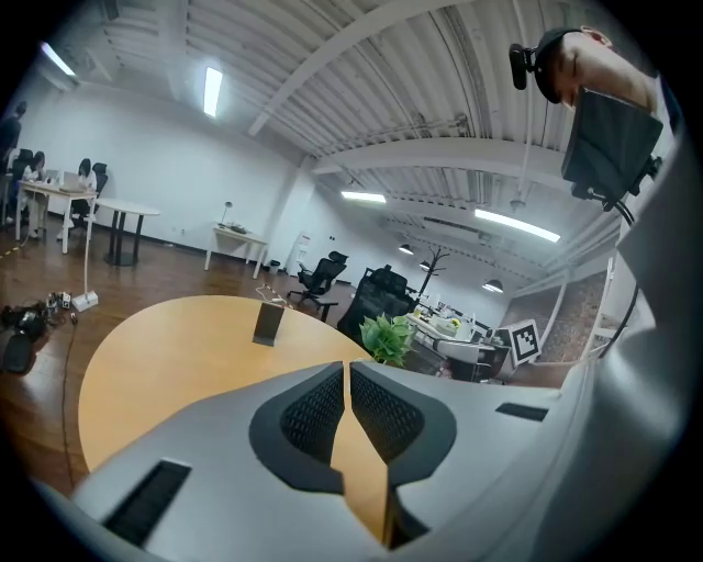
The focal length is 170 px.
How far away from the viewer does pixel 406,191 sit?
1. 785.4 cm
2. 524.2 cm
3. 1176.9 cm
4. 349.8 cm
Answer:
4.
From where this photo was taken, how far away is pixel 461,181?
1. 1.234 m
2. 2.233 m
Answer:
2.
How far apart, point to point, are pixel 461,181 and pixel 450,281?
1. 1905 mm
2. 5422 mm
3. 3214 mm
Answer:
3.
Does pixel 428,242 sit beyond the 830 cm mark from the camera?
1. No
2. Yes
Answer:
1.
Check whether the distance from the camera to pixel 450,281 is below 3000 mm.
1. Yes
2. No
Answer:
2.
